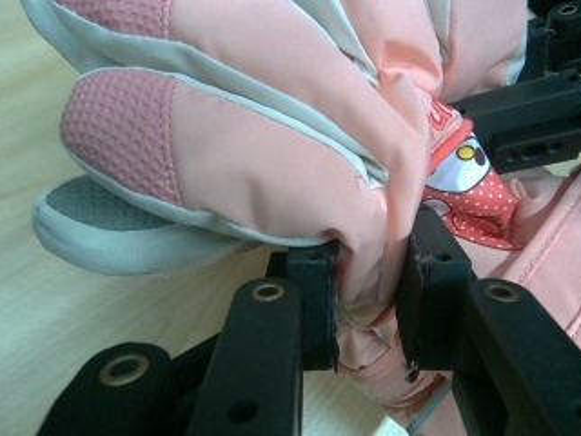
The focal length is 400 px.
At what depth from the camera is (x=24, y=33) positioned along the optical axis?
219 mm

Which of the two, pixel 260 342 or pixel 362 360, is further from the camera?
pixel 362 360

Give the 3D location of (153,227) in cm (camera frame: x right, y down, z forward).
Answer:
(-2.9, 0.2, 8.8)

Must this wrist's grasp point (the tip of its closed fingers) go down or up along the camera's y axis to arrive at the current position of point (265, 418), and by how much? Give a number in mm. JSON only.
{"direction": "down", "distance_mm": 16}

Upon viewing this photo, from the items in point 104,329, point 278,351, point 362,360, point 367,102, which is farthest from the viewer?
point 104,329

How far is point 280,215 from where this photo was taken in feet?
0.25

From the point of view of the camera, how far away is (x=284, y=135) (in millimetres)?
75

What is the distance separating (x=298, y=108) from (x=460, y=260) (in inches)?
1.68

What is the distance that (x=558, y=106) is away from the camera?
0.271 feet

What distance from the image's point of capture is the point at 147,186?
0.07m

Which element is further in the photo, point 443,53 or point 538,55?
point 538,55

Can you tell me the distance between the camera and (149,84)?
7.2cm

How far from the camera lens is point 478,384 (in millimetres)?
69

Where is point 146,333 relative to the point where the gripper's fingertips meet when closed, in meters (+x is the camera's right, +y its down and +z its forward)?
(-0.082, 0.042, 0.064)

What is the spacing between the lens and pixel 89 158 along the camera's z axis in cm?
7.5

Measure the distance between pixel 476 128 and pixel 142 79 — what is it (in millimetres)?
69

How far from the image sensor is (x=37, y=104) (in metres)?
0.20

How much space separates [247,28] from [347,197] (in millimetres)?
36

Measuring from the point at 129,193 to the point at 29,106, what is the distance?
16.9 centimetres

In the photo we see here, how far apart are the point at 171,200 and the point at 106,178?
0.01m

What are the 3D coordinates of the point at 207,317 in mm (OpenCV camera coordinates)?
(-37, 45, 184)

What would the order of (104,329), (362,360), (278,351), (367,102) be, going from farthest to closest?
1. (104,329)
2. (362,360)
3. (367,102)
4. (278,351)

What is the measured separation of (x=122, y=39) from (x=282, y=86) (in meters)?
0.03

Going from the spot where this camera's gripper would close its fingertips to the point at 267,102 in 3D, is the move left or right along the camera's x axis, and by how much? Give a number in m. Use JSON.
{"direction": "left", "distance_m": 0.024}

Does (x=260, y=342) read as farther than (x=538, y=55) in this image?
No

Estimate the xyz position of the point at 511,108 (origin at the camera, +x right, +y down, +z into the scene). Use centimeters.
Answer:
(4.7, -2.3, 8.0)

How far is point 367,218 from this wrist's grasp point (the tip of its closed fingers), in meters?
0.03
